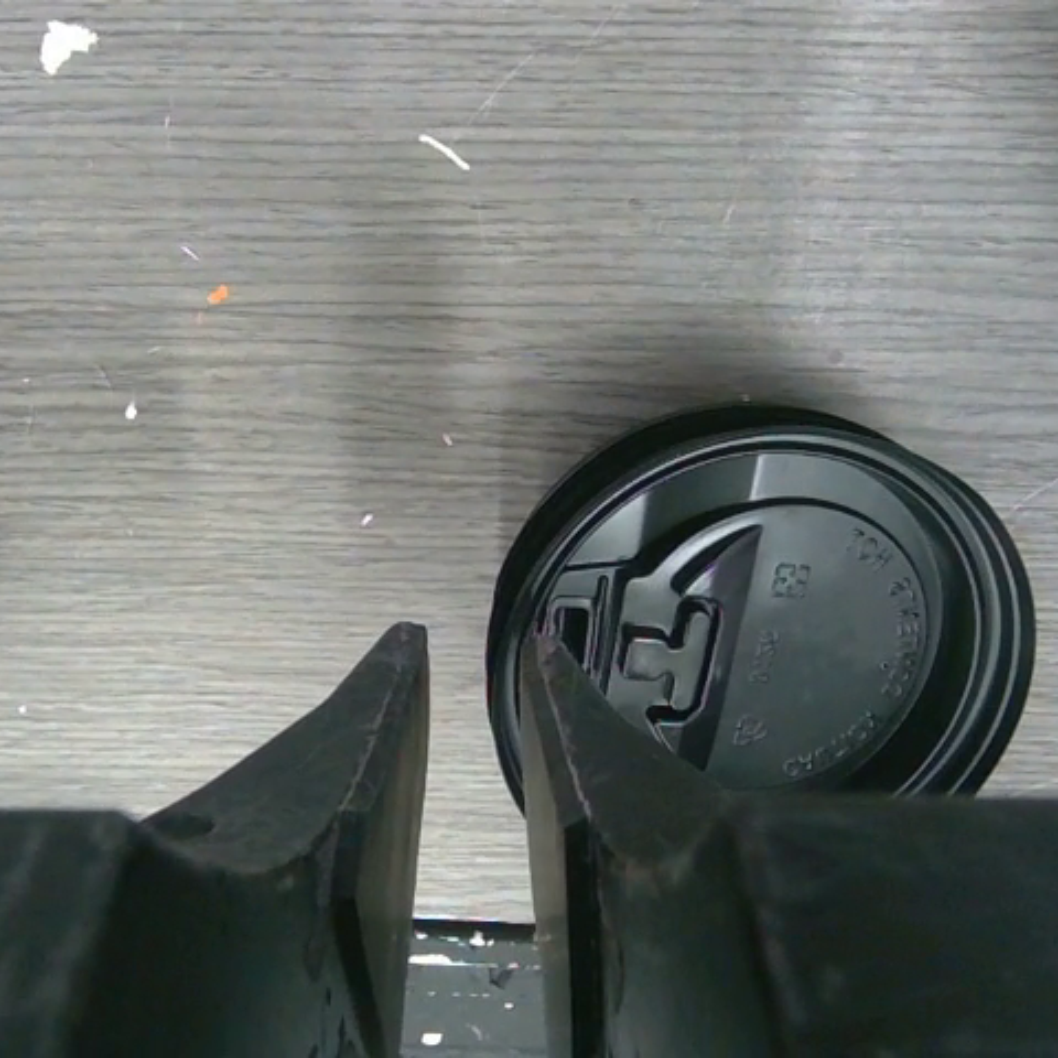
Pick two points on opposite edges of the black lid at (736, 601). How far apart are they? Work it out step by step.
True size ~ 9.0 cm
Edge pixels: (495, 608), (1028, 594)
Size in pixels = sqrt((1028 - 495)**2 + (608 - 594)**2) = 533 px
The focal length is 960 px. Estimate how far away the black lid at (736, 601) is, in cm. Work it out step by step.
Distance = focal length * true size / size in pixels = 960 * 9.0 / 533 = 16.2 cm
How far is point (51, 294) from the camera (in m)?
0.17
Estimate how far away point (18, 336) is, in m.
0.18
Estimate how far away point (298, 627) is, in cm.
20.2
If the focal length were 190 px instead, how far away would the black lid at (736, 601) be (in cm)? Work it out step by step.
Distance = focal length * true size / size in pixels = 190 * 9.0 / 533 = 3.2 cm
